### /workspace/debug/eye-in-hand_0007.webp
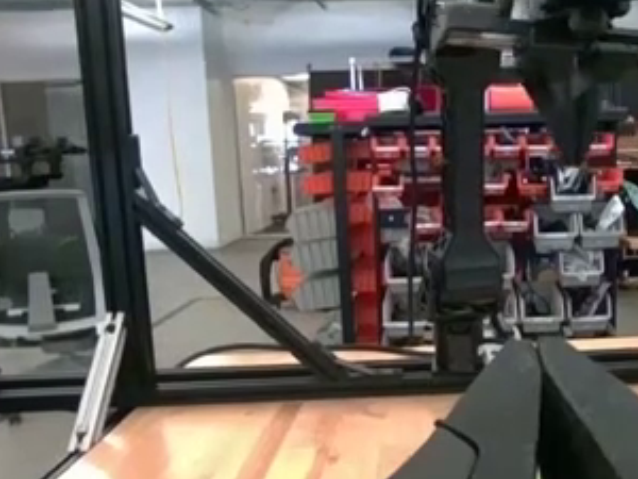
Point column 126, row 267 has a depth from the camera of 0.78 m.
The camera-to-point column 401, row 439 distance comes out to 0.65 m.
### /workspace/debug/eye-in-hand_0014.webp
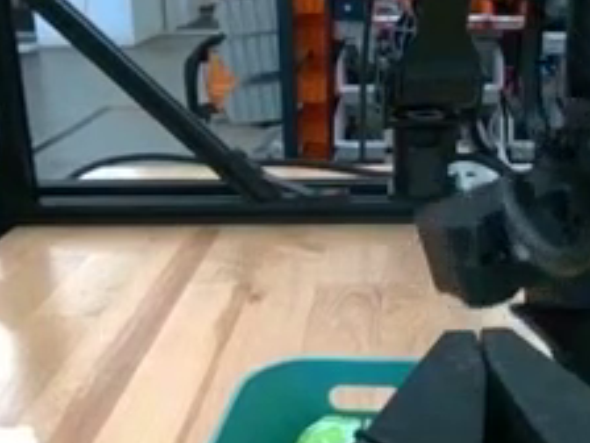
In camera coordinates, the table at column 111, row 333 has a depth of 0.56 m.
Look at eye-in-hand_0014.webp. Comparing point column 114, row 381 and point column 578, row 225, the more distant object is point column 114, row 381.
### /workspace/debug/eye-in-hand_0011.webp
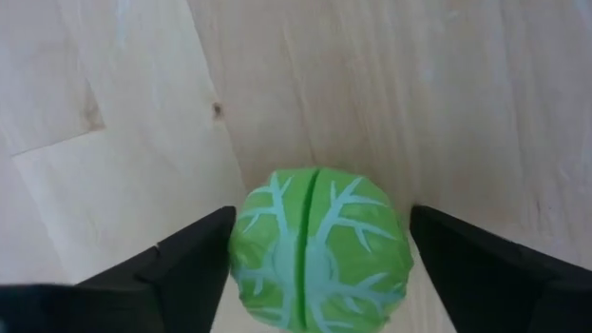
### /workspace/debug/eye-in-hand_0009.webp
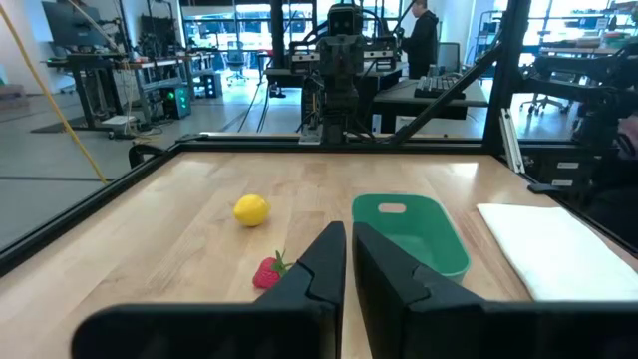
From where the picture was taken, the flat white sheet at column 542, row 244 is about 0.38 m away.
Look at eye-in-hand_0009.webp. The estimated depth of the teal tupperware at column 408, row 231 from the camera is 0.39 m.
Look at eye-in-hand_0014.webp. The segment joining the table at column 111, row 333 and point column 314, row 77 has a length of 2.10 m.
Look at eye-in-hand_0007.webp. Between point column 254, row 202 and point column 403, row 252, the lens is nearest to point column 403, row 252.
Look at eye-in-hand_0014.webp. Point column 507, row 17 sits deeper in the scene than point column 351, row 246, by 1.44 m.
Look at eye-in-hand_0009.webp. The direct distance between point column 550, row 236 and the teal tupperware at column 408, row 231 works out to 0.18 m.
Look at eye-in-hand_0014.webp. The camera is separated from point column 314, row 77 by 2.60 m.
